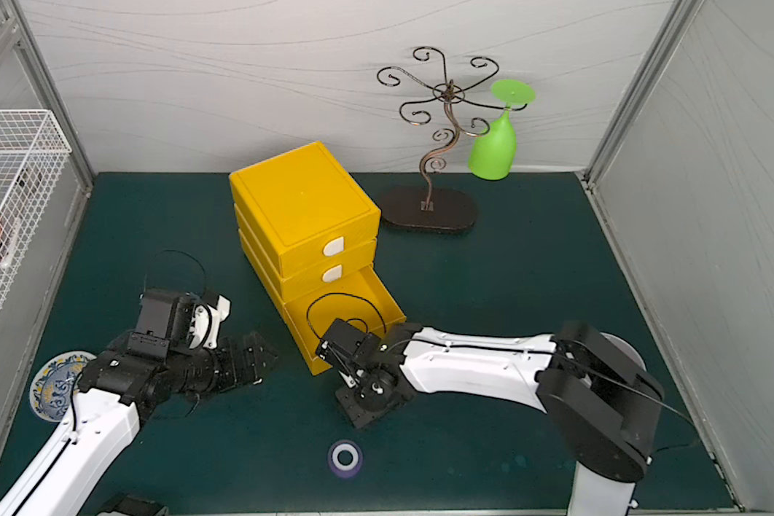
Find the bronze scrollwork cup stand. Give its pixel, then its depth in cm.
(423, 208), 115.8 cm
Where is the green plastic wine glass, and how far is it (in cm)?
(491, 154), 97.6 cm
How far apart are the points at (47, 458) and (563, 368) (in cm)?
49.1
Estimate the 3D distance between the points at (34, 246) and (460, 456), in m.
0.70
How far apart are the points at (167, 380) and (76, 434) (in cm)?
11.6
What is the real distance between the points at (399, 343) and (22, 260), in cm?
49.8
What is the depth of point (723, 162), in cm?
88.2
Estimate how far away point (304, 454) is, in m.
0.84
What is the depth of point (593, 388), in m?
0.53
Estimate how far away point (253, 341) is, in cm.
72.0
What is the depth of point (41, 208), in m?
0.74
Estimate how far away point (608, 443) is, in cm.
46.6
